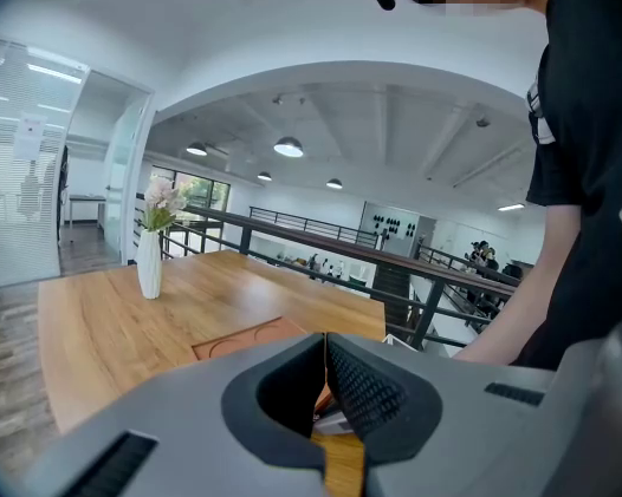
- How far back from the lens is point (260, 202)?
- 23.3 feet
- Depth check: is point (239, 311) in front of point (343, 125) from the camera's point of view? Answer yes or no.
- yes
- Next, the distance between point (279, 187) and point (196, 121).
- 11.8 feet
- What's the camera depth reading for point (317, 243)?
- 3.5 feet
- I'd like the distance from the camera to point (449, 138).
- 9.0 feet
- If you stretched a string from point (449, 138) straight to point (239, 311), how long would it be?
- 15.0 feet
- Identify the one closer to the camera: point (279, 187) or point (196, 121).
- point (196, 121)
